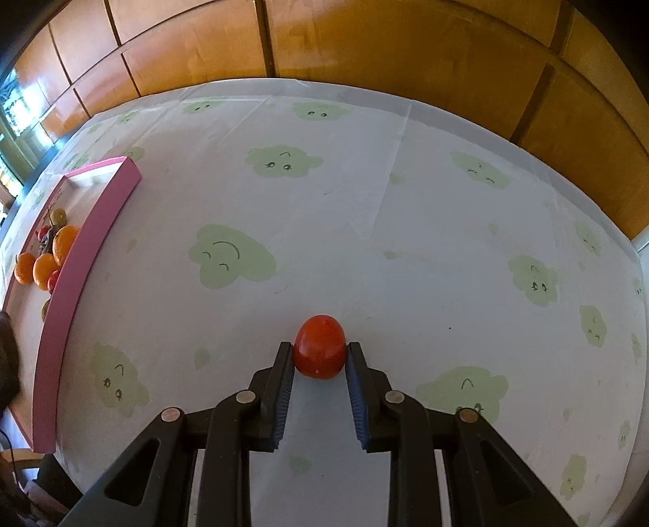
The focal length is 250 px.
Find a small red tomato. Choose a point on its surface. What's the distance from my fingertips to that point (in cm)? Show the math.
Where the fingertips would meet: at (321, 351), depth ≈ 12.9 cm
Small red tomato: at (321, 344), depth ≈ 11.0 cm
Forward = object depth - fingertip depth = 11.0 - 12.9 = -1.9 cm
Right of the fingertips ≈ 0.0 cm
Down from the fingertips ≈ -0.9 cm
Total distance = √(forward² + right² + down²) = √((-1.9)² + 0.0² + (-0.9)²) = 2.1 cm
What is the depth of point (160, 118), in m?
0.250
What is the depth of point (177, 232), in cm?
16.6
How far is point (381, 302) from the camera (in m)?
0.144
